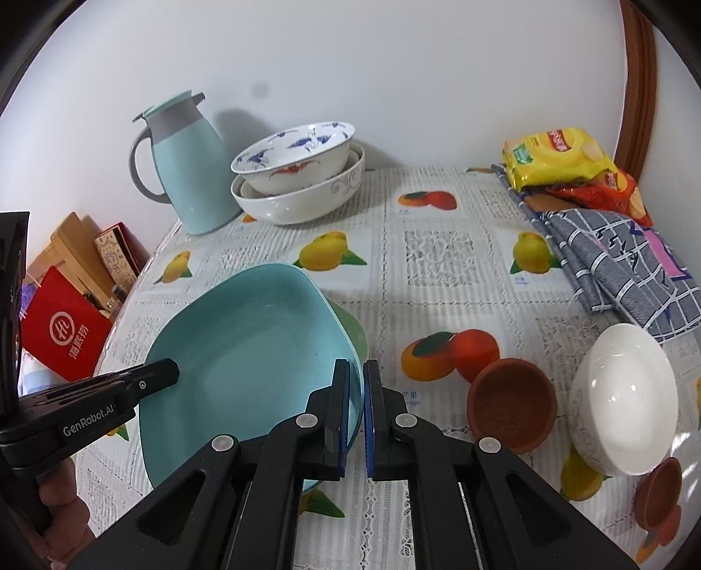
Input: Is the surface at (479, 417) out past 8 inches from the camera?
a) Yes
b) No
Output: b) No
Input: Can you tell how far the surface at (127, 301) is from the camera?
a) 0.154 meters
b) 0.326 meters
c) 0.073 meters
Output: b) 0.326 meters
